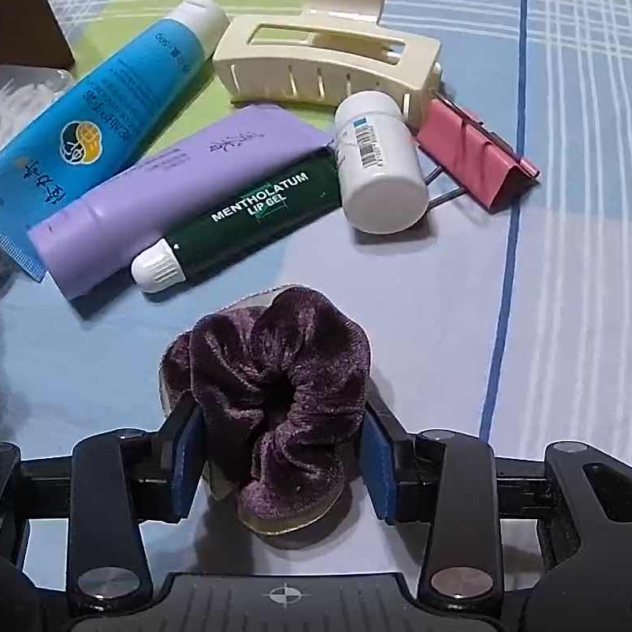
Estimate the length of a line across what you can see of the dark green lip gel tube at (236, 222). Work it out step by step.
True span ~ 2.0 cm
Edge pixels: (225, 201), (253, 253)
Span in the image = sqrt((253 - 225)**2 + (253 - 201)**2) = 59 px
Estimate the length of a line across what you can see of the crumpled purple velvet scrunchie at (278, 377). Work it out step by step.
True span ~ 5.1 cm
Edge pixels: (227, 308), (340, 503)
Span in the image = sqrt((340 - 227)**2 + (503 - 308)**2) = 225 px
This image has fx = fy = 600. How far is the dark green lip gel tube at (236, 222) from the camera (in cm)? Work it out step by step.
Depth = focal length * true span / span in the image = 600 * 2.0 / 59 = 20.3 cm
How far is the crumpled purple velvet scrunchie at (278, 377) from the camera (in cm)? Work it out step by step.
Depth = focal length * true span / span in the image = 600 * 5.1 / 225 = 13.6 cm
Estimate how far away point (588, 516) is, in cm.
6.5
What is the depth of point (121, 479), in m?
0.08
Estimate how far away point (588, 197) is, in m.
0.20
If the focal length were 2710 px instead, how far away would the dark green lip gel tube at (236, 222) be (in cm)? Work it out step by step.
Depth = focal length * true span / span in the image = 2710 * 2.0 / 59 = 91.9 cm
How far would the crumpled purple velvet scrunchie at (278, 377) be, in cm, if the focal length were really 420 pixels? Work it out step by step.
Depth = focal length * true span / span in the image = 420 * 5.1 / 225 = 9.5 cm
